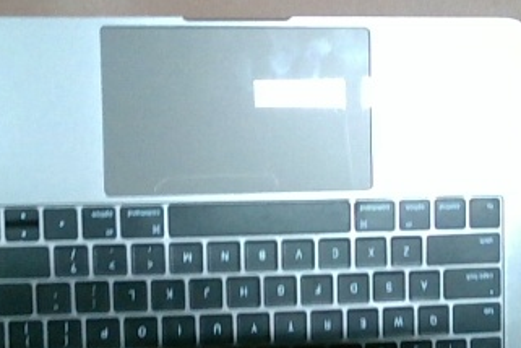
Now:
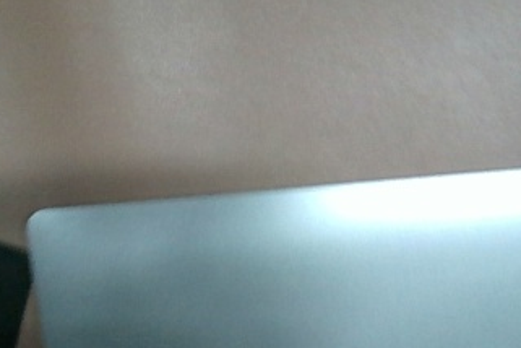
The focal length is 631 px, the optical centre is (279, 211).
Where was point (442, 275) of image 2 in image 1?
[349, 114]
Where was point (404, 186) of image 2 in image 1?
[314, 21]
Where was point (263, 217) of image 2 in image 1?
[172, 41]
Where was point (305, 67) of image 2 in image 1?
out of view
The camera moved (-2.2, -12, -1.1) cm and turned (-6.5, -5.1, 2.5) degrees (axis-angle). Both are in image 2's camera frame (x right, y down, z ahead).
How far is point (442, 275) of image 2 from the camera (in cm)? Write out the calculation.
Match in image 1: (349, 114)
Lens distortion: small
Corrected for the turn = (349, 114) rotated by (6.5, 5.1, -2.5) degrees = (403, 33)
Disparity in y = 33 − 275 = -242 px
Pixels from centre = 33 − 211 = -178 px
Depth = (focal length × move down − pixels from centre × move ahead) / disparity = (631 × (-12) − (-178) × (-1.1)) / (-242) = (-7572 − 195.8) / (-242) = -7767.8 / (-242) = 32.1 cm
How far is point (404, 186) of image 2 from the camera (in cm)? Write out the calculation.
Match in image 1: (314, 21)
Lens distortion: small
Corrected for the turn = (314, 21) rotated by (6.5, 5.1, -2.5) degrees = (363, -65)
Disparity in y = -65 − 186 = -251 px
Pixels from centre = -65 − 211 = -276 px
Depth = (focal length × move down − pixels from centre × move ahead) / disparity = (631 × (-12) − (-276) × (-1.1)) / (-251) = (-7572 − 303.6) / (-251) = -7875.6 / (-251) = 31.4 cm
